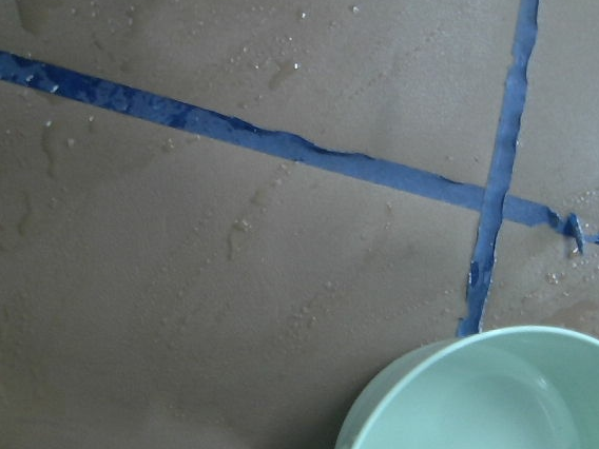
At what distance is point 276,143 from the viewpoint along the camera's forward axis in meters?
0.181

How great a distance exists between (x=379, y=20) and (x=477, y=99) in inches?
1.96

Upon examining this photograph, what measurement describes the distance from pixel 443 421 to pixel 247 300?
8.5 cm

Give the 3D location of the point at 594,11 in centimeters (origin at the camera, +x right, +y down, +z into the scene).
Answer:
(12.5, -9.1, 20.9)

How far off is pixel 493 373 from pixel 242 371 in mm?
94

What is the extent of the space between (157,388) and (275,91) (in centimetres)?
11.4

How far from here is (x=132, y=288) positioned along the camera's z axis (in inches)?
6.63

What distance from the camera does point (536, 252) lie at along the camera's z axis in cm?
19.5

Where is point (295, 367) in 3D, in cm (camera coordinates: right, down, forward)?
(-0.1, 5.1, 17.6)

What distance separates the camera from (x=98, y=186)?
169 millimetres

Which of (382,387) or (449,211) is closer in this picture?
(382,387)

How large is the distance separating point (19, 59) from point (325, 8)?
0.110 m

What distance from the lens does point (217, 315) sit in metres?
0.173

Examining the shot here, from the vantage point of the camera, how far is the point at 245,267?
17.5 cm

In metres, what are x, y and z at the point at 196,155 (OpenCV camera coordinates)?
(-0.037, -0.025, 0.176)

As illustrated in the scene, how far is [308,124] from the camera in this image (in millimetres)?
184

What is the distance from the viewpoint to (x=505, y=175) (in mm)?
196

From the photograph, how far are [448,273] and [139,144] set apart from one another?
12.4cm

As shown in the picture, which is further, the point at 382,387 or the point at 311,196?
the point at 311,196

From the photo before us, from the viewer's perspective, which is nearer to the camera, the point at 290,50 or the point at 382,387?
the point at 382,387

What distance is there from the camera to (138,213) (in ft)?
0.560
